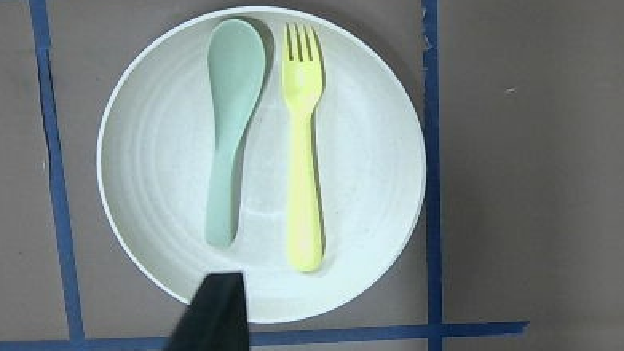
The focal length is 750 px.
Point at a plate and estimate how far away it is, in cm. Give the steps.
Location: (363, 184)
Edge pixels: (102, 115), (422, 210)
Span in the image = √((422 − 102)² + (210 − 115)²) = 334 px
Actual span ≈ 20.6 cm
Distance from the camera = focal length × actual span / span in the image = 750 × 20.6 / 334 = 46.3 cm
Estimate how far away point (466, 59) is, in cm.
46.9
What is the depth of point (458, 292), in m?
0.50
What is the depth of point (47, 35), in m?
0.46
